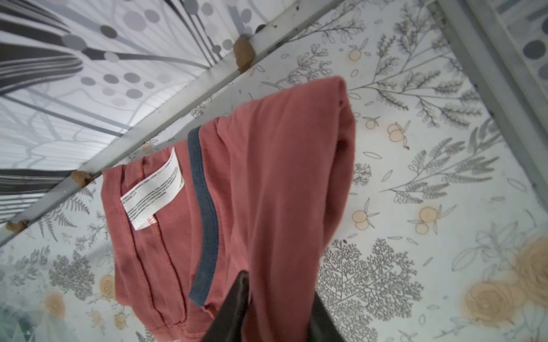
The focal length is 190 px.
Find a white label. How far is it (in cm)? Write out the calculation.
Location: (149, 196)
Opposite edges: (145, 178), (168, 203)
Span in pixels = sqrt((168 - 145)**2 + (203 - 178)**2) = 34 px
Physical span ~ 3.3 cm
Depth = focal length * physical span / span in pixels = 190 * 3.3 / 34 = 18.4 cm
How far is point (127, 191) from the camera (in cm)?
19.8
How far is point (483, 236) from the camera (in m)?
0.135
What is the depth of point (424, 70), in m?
0.144
